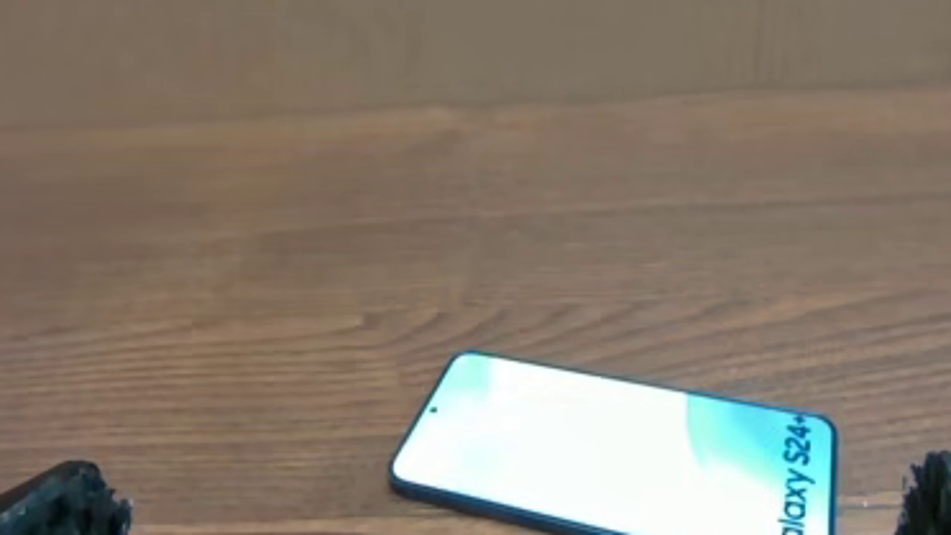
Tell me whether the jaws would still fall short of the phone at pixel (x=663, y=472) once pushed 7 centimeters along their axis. yep
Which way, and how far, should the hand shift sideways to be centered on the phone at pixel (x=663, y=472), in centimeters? right 5.2 centimeters
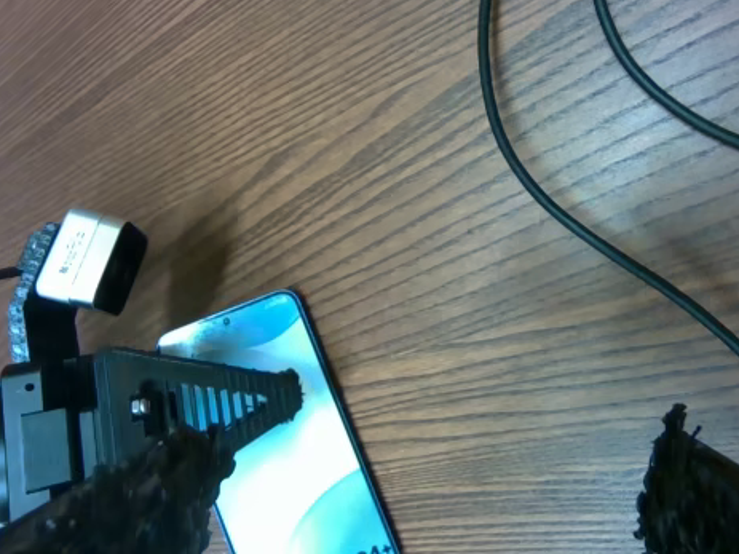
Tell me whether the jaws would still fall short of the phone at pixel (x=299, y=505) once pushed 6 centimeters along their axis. yep
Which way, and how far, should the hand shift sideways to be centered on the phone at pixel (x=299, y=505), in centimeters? left 7.7 centimeters
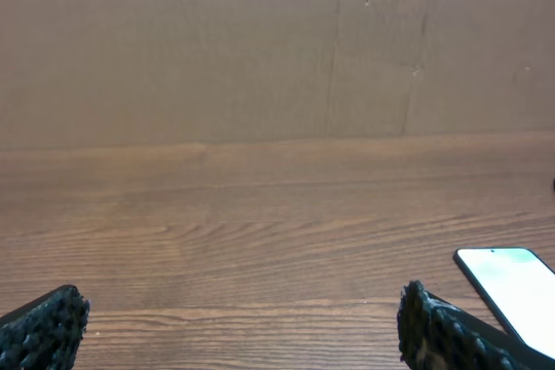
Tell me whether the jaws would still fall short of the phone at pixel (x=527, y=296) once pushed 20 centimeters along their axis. nope
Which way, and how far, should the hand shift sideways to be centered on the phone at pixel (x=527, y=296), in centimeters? right 24.4 centimeters
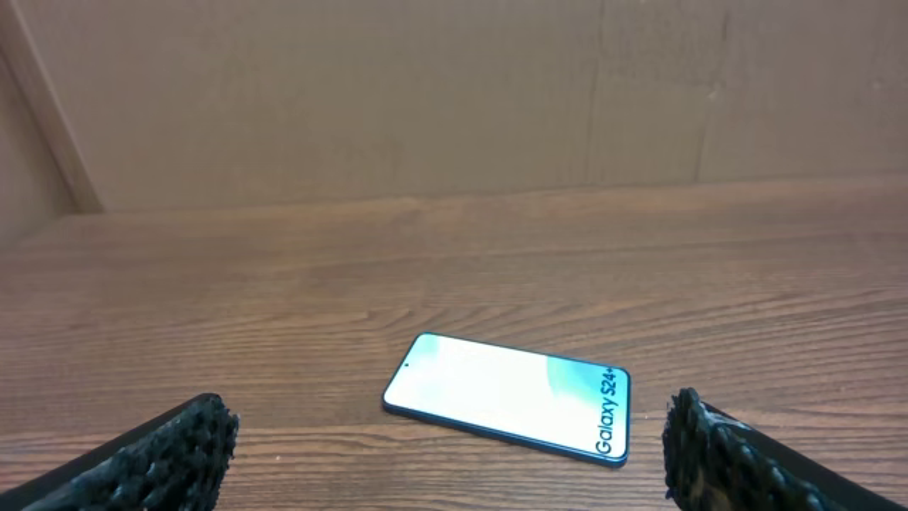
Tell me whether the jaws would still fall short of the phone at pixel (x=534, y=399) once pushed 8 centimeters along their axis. yep
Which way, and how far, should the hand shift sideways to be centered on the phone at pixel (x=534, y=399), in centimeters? right 5.2 centimeters
